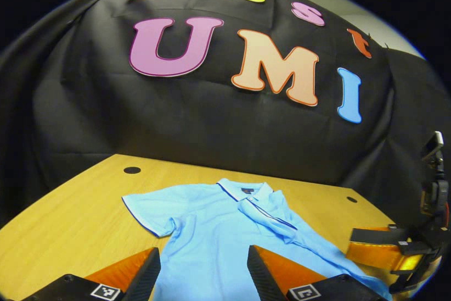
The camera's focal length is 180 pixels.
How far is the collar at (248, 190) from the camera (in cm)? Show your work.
True span ≈ 13.6 cm
Edge pixels: (222, 188), (271, 193)
Span in the image = sqrt((271 - 222)^2 + (193 - 188)^2) = 49 px
Distance = focal length * true span / span in the image = 180 * 13.6 / 49 = 50.0 cm
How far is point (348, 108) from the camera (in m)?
0.475
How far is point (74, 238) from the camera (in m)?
0.199
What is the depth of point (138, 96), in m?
0.504
